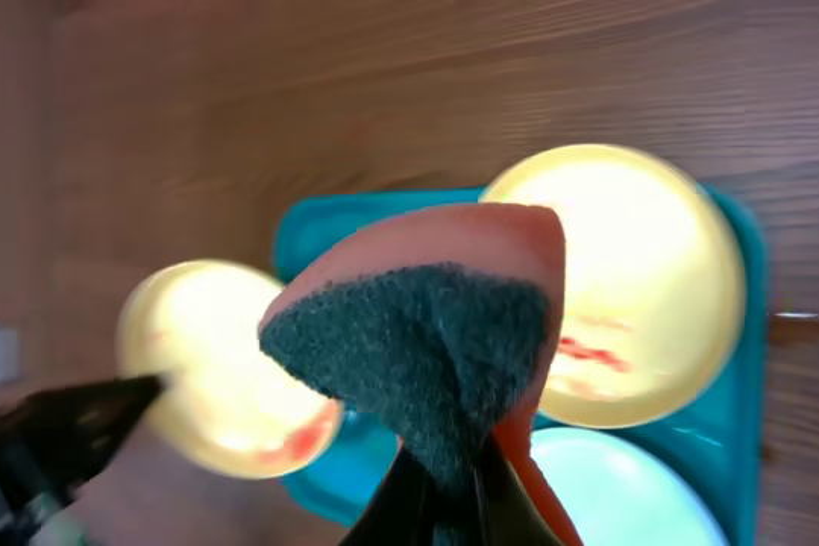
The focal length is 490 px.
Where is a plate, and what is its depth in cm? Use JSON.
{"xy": [249, 423], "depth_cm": 40.8}
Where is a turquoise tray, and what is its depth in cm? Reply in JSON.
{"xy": [704, 439], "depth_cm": 30.9}
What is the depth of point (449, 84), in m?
0.40
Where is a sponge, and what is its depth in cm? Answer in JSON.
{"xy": [411, 340], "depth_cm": 8.3}
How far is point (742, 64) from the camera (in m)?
0.30
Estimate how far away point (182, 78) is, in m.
0.59
